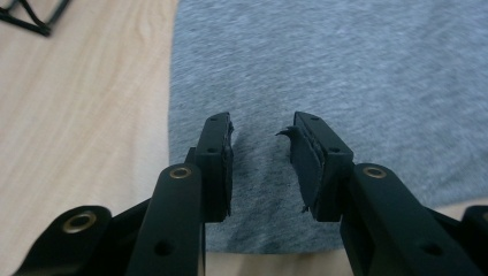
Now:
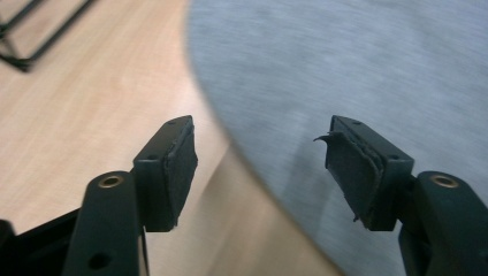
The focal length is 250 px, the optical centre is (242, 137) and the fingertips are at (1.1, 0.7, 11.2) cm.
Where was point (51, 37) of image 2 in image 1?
out of view
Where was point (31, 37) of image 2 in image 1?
[46, 0]
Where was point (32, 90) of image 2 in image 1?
[59, 51]
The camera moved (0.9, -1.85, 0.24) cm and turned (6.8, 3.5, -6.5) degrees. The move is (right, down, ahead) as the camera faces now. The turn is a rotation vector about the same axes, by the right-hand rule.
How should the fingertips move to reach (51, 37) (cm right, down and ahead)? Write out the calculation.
In image 1: out of view, so can't triangulate
Depth ≈ 15.3 cm
Right of the camera ≈ -11.9 cm
Down from the camera ≈ -6.2 cm
Offset = (right, down, depth) - fingertips = (-11.9, -6.2, 15.3) - (1.1, 0.7, 11.2) = (-13.0, -6.9, 4.1) cm
Between the fingers? no
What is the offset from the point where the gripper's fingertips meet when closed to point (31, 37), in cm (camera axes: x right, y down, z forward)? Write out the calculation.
In image 1: (46, 0)
Lens distortion: small
Without the rotation = (46, 0) rotated by (-6.8, -3.5, 6.5) degrees = (49, 10)
Parallax in y = 10 - 37 = -27 px
Pixels from centre = 10 - 137 = -127 px
Depth = (focal length * move down - pixels from centre * move ahead) / parallax = (250 * (-1.85) - (-127) * 0.24) / (-27) = (-462.5 - (-30.48)) / (-27) = -432.02 / (-27) = 16.0 cm
Right of the camera ≈ -13.7 cm
Down from the camera ≈ -6.5 cm
Offset = (right, down, depth) - fingertips = (-13.7, -6.5, 16.0) - (1.1, 0.7, 11.2) = (-14.8, -7.2, 4.8) cm
Between the fingers? no
